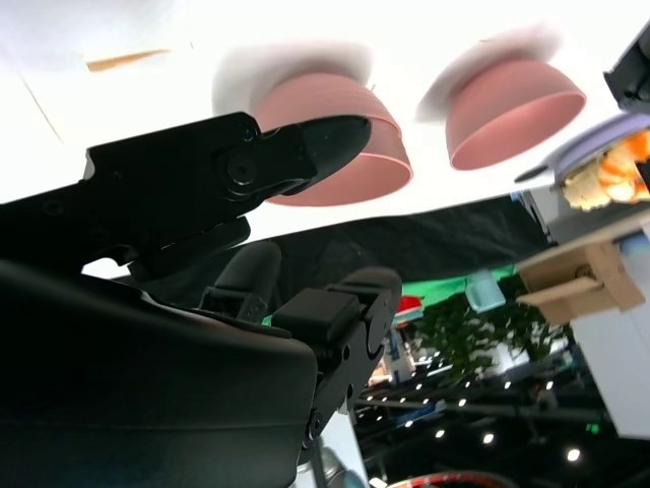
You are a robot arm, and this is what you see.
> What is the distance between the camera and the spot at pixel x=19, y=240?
0.065 m.
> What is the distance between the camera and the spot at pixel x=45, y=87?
0.231 m.
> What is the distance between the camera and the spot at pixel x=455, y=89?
0.373 m.
